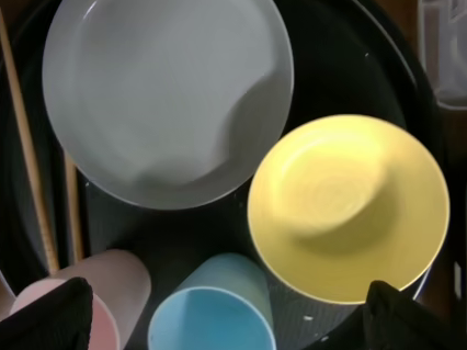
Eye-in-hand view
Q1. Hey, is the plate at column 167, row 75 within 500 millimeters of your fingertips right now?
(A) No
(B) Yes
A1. B

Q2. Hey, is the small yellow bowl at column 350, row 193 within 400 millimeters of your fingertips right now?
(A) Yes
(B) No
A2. A

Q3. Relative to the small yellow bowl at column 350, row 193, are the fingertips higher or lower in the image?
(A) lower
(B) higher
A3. A

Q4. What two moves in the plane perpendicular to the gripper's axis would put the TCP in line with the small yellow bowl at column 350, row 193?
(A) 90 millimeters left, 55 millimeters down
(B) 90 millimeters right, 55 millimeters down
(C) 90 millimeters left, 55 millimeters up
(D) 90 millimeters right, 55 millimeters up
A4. B

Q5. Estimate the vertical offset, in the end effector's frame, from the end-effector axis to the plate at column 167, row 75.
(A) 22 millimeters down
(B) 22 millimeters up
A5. B

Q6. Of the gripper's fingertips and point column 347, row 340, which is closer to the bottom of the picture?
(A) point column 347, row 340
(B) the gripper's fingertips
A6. A

